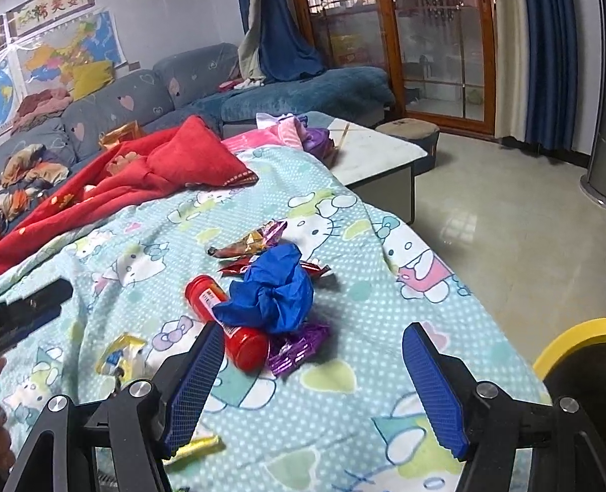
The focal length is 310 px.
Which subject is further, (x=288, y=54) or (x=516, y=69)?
(x=288, y=54)

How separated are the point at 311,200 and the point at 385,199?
1.749 feet

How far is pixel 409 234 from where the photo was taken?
0.282 metres

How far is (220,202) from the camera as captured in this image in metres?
0.435

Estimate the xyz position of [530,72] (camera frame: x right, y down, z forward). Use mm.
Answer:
(1254, -980, 1168)

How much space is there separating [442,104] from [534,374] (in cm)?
241.7

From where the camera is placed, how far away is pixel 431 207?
4.229 feet

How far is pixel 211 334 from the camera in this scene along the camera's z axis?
0.103 metres

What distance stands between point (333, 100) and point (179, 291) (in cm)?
163.6

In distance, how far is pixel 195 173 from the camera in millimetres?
464

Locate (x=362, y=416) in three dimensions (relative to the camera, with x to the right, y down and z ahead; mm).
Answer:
(35, 103, 164)

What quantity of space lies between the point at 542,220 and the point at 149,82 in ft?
9.776

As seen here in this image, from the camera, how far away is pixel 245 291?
20.6 cm

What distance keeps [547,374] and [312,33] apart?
2.900m

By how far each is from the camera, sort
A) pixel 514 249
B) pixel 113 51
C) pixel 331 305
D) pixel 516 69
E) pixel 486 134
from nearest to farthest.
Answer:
pixel 331 305 < pixel 514 249 < pixel 516 69 < pixel 486 134 < pixel 113 51

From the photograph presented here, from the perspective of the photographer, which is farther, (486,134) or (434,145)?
(486,134)

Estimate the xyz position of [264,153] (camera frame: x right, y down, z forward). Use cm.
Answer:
(-6.6, -15.8, 51.2)

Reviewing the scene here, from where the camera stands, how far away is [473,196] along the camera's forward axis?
1.297 meters

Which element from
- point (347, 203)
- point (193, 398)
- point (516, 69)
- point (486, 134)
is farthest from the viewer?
point (486, 134)

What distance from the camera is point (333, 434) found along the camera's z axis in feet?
0.524

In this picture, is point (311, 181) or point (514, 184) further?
point (514, 184)

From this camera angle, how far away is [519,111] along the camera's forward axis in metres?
1.378

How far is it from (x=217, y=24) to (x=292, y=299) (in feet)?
11.797
